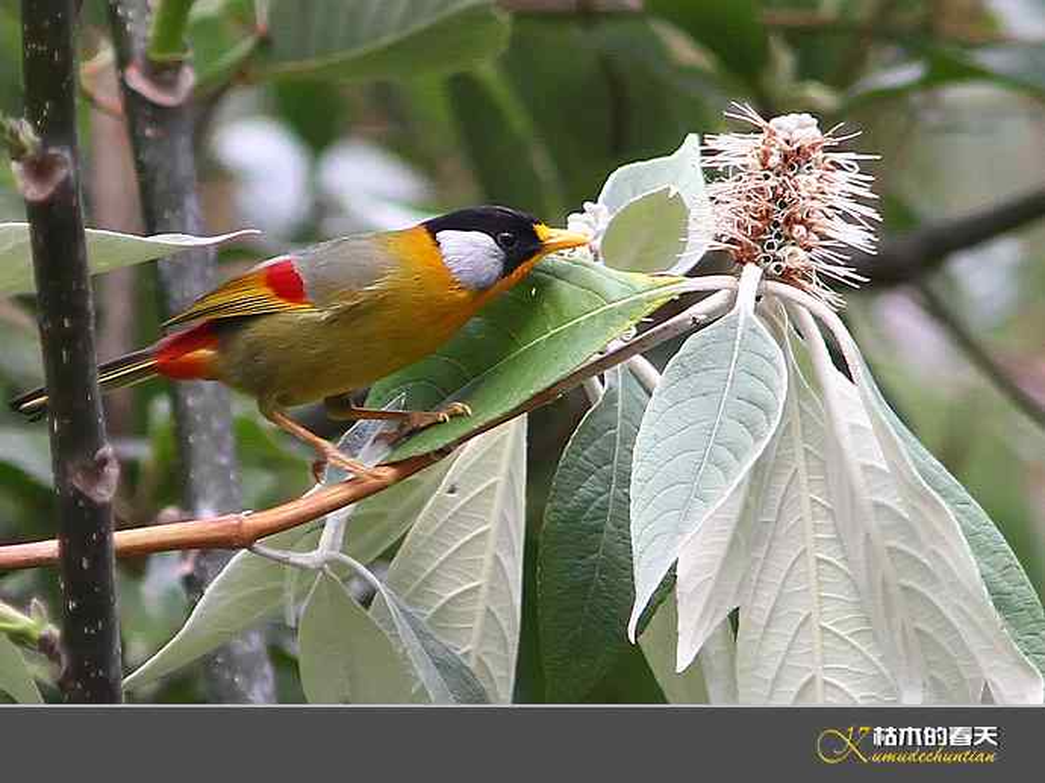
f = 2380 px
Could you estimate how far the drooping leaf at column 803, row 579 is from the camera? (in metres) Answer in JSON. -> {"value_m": 0.578}
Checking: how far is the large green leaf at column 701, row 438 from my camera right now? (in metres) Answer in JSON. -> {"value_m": 0.550}
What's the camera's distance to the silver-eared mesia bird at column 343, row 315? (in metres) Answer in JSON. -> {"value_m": 0.668}
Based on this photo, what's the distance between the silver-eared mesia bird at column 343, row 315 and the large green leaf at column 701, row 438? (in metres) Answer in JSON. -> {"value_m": 0.153}
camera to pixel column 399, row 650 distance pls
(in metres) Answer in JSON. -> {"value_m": 0.621}
